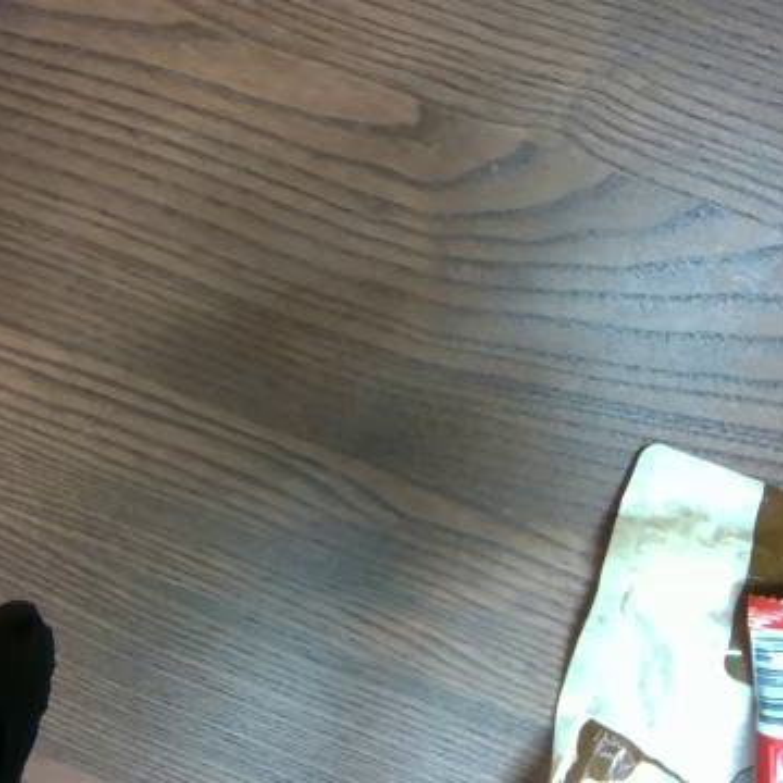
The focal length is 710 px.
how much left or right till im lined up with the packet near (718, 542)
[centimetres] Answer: right 10.5
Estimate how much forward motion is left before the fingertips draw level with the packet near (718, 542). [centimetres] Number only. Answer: 12.4
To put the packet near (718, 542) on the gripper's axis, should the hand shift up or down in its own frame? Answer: down
